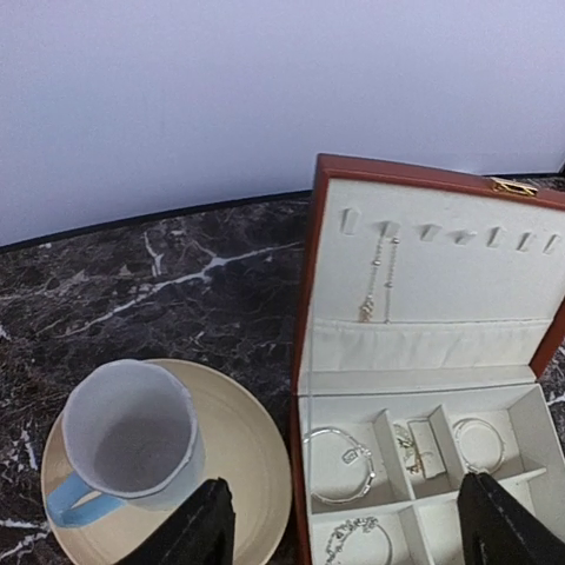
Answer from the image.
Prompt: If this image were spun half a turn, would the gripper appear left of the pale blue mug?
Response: yes

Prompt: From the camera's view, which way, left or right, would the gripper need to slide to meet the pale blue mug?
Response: left

